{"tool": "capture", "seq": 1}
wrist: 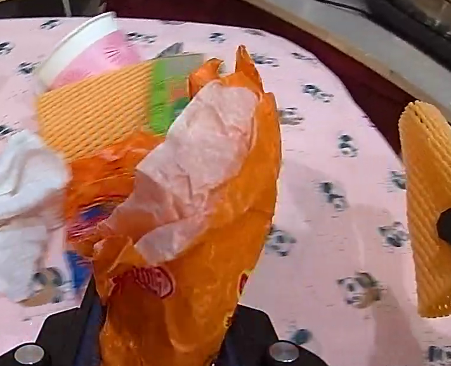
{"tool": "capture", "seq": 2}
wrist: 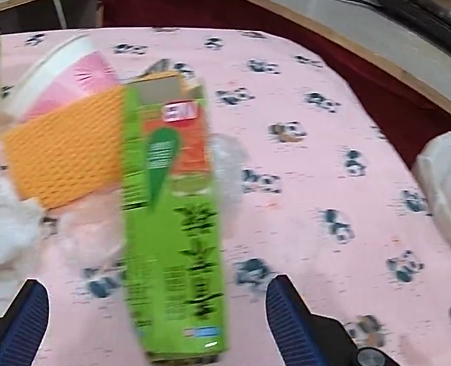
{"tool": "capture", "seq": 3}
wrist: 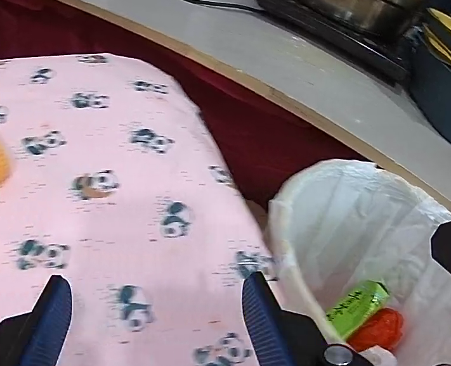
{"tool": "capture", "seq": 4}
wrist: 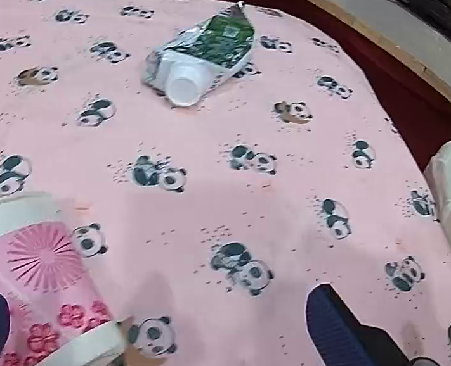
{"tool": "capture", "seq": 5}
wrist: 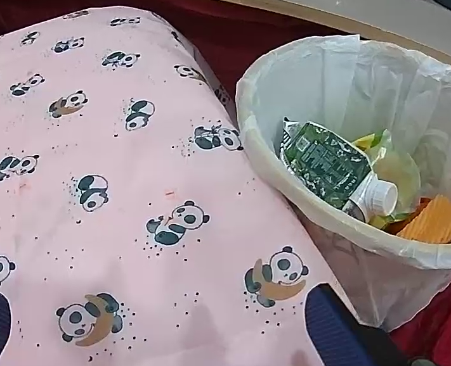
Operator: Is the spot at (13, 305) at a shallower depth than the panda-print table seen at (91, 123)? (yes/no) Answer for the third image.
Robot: yes
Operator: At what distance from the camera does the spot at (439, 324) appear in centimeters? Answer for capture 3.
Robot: 36.9 cm
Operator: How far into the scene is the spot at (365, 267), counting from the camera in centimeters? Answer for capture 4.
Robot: 24.5 cm
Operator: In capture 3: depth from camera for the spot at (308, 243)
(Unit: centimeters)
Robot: 46.3 cm
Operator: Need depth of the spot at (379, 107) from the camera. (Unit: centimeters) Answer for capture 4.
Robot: 37.1 cm
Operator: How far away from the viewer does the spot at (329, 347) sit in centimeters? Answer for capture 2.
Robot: 8.6 cm
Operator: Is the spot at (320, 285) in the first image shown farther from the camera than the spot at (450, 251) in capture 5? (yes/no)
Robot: yes
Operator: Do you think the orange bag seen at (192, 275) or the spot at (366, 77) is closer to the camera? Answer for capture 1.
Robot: the orange bag seen at (192, 275)
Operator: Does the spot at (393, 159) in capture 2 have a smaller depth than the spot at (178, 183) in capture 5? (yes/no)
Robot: no
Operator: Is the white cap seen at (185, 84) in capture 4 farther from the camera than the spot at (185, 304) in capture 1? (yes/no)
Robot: yes
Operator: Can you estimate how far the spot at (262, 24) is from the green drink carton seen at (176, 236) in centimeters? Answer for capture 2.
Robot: 48.1 cm
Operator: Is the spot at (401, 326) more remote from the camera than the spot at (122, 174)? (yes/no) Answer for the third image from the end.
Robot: yes
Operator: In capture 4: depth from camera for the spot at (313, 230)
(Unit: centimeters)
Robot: 25.6 cm
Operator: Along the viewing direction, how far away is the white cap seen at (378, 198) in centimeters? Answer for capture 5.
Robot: 30.2 cm
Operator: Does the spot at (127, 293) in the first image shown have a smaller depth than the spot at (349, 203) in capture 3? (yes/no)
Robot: yes
